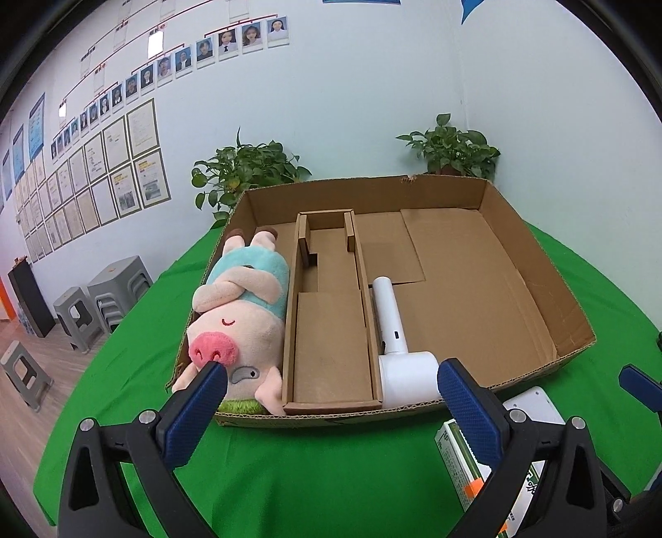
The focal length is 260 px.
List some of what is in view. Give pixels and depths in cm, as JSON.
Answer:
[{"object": "plush pig", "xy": [244, 315], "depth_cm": 21.6}, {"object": "insert", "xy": [331, 331], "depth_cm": 26.0}]

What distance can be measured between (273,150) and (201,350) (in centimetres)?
111.0

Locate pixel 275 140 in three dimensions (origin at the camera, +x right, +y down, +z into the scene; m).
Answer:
(-0.267, -0.726, 1.098)

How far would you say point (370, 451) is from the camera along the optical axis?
20.9 centimetres

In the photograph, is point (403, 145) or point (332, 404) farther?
point (403, 145)

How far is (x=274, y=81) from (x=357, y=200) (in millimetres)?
1018

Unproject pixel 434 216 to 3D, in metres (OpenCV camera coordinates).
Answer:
(0.201, -0.133, 0.445)

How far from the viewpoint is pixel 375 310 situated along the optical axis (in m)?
0.298

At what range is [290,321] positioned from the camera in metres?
0.247

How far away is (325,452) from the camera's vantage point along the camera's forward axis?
21.2cm

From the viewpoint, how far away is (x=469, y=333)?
288 millimetres

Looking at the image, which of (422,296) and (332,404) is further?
(422,296)

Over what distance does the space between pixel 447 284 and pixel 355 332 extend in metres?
0.175

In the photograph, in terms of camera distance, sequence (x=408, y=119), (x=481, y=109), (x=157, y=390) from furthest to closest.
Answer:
1. (x=408, y=119)
2. (x=481, y=109)
3. (x=157, y=390)

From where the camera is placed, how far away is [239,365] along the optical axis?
0.198 meters

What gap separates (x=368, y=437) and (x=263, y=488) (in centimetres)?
11.8

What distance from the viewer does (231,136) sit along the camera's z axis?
1067 mm

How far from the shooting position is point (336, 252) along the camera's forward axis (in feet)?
1.154
